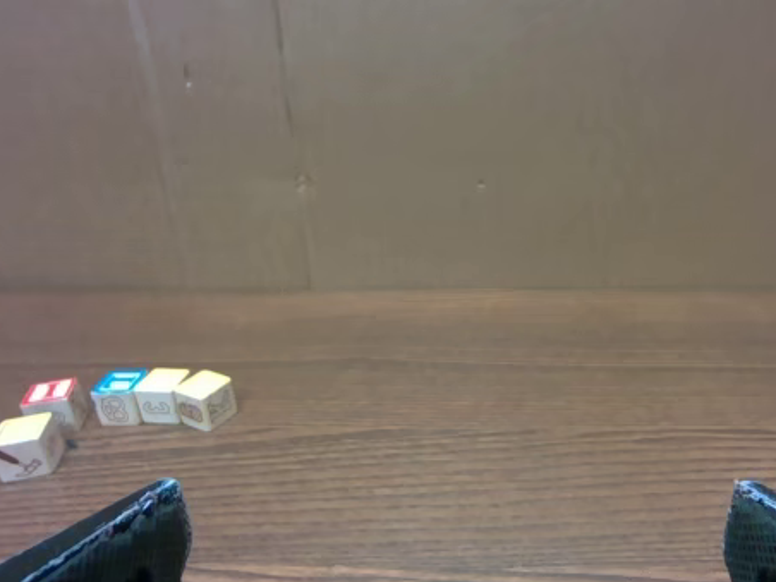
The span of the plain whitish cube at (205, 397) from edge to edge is 4.0 centimeters.
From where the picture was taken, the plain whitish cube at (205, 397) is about 40.0 centimeters away.
